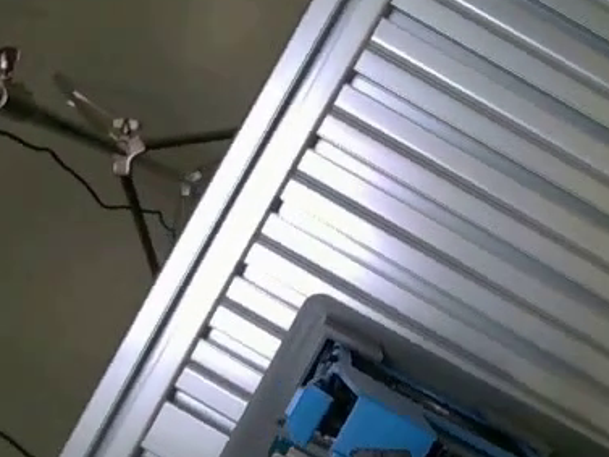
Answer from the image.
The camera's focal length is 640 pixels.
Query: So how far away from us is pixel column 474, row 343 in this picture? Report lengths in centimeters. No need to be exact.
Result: It's roughly 34 cm from the lens.
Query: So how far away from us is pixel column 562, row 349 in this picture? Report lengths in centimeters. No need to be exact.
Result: It's roughly 33 cm from the lens.
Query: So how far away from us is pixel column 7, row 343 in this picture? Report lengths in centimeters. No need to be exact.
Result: It's roughly 127 cm from the lens.
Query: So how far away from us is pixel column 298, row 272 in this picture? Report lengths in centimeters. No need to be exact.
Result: It's roughly 35 cm from the lens.
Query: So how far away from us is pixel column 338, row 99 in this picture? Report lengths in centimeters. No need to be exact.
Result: It's roughly 35 cm from the lens.
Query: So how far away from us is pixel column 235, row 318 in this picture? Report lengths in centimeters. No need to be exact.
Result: It's roughly 35 cm from the lens.
